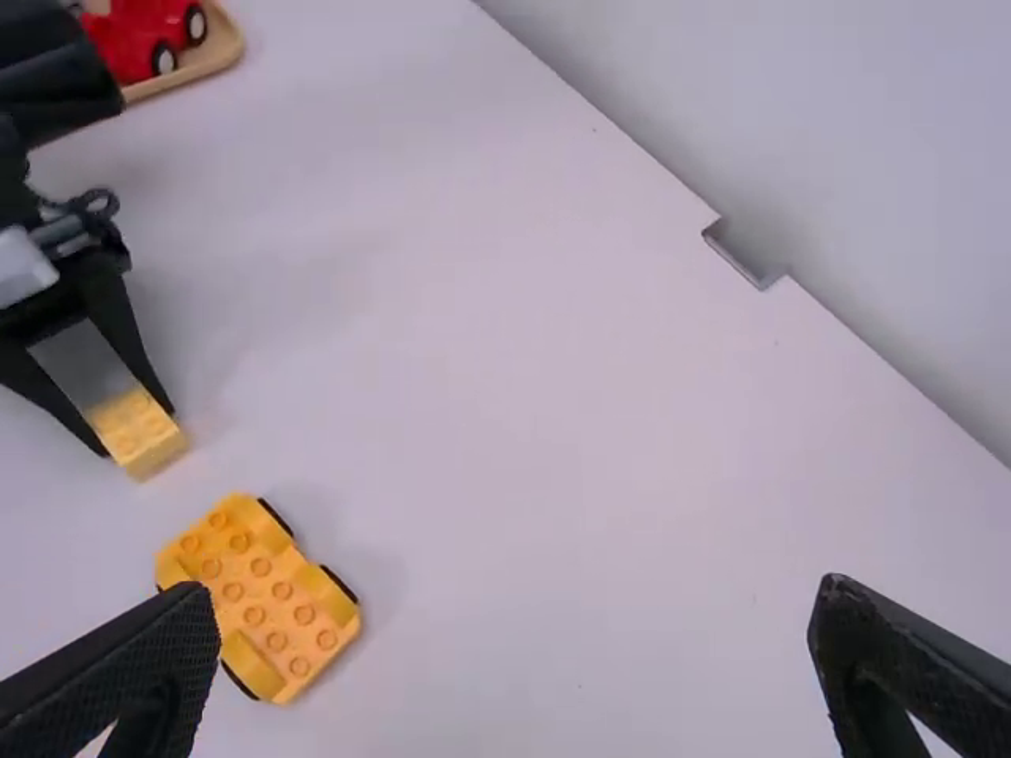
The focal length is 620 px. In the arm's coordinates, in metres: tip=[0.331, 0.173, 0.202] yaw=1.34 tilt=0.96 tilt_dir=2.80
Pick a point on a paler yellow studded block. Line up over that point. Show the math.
Paler yellow studded block: pixel (286, 611)
Spot straight below the gripper: (442, 689)
Error right in the image ~ -0.074 m
Error up in the image ~ 0.032 m
Image right, in the arm's axes = (cos(yaw), sin(yaw)) = (cos(1.34), sin(1.34)) = (0.229, 0.973)
Image up, in the arm's axes = (-sin(yaw), cos(yaw)) = (-0.973, 0.229)
Move = error right * image right + error up * image up = -0.074 * (0.229, 0.973) + 0.032 * (-0.973, 0.229) = (-0.048, -0.065) m
Goal = tip + move = (0.331, 0.173) + (-0.048, -0.065) = (0.283, 0.108) m
Length of the move = sqrt((-0.048)**2 + (-0.065)**2) = 0.081 m
Lined up before moving (within 0.02 m)? 0.081 >= 0.02, so no
